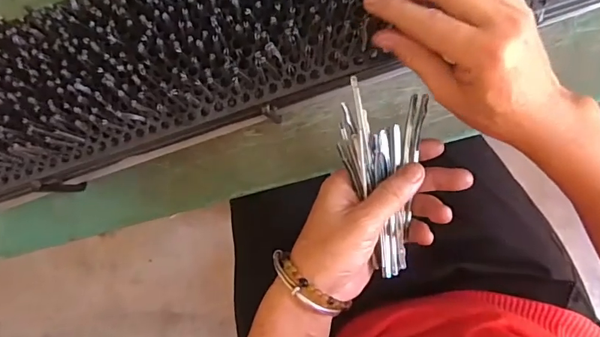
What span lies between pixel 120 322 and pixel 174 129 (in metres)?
0.910

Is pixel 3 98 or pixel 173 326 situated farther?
pixel 173 326

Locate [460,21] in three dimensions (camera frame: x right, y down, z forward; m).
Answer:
(0.091, -0.084, 0.264)

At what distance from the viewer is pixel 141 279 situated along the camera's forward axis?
1087 millimetres

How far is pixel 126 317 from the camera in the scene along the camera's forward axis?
1.102 m

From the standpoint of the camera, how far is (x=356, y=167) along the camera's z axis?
0.319 m

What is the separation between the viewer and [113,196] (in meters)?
0.474

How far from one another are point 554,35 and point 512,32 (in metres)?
0.209

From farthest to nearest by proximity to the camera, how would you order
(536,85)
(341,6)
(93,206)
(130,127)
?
(93,206) → (130,127) → (341,6) → (536,85)

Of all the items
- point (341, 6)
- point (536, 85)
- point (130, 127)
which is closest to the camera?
point (536, 85)

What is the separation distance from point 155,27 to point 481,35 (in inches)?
8.84

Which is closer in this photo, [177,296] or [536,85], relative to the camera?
[536,85]

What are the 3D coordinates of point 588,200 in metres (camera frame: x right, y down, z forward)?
(0.183, 0.020, 0.296)

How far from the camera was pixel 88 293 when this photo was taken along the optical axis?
1.120 m

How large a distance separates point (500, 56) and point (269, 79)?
0.170m

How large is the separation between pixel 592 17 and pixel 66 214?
0.553 meters

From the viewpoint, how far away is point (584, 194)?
0.967 ft

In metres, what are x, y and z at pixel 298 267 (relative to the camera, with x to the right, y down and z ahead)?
(-0.001, 0.068, 0.309)

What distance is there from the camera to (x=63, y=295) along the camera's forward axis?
1.166 meters

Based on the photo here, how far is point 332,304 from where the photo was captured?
311 mm

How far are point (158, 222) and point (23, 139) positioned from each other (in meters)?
0.756

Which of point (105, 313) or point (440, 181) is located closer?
point (440, 181)

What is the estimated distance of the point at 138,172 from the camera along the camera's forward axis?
0.467 m
